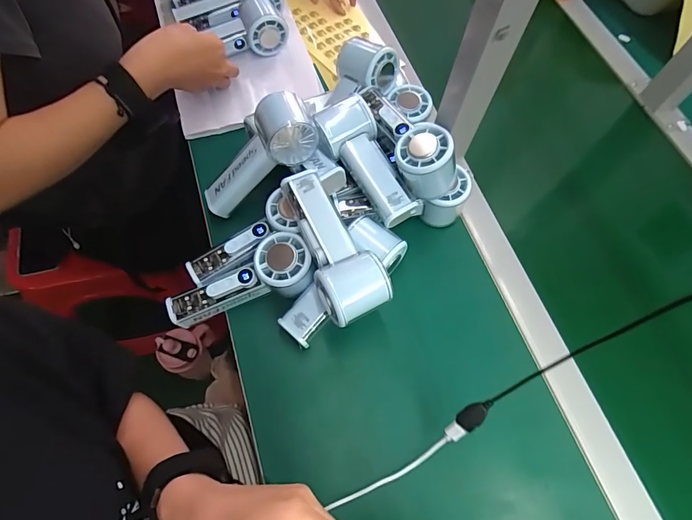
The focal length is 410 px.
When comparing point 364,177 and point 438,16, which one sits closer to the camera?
point 364,177

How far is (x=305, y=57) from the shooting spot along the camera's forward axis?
2.032 ft

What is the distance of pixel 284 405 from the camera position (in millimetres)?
412

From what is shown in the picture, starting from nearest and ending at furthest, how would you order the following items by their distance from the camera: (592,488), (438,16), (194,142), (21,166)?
1. (592,488)
2. (21,166)
3. (194,142)
4. (438,16)

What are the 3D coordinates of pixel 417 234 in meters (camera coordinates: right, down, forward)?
(0.086, -0.030, 0.490)

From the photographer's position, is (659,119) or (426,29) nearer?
(659,119)

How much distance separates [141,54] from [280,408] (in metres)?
0.40

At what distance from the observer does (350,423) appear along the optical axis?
0.41m

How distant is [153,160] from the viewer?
57.1 cm

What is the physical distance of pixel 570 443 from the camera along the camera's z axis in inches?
15.48

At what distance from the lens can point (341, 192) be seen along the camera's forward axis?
18.56 inches

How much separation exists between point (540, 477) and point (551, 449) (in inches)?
1.09

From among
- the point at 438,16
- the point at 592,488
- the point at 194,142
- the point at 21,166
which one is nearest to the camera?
the point at 592,488

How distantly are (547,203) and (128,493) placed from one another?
0.84 meters

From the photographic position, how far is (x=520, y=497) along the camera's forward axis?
1.282 ft

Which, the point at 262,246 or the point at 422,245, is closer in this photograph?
the point at 262,246

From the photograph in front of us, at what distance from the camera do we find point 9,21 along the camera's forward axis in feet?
1.25

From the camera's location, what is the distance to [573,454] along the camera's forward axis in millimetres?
390

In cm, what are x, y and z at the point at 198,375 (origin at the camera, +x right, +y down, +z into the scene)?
(-39.9, 31.2, 111.3)

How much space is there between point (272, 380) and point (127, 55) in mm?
372

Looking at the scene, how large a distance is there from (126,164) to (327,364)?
0.40 m

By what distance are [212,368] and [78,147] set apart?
79.6 centimetres

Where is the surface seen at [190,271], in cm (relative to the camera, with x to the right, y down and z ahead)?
(-16.2, 1.2, 42.7)
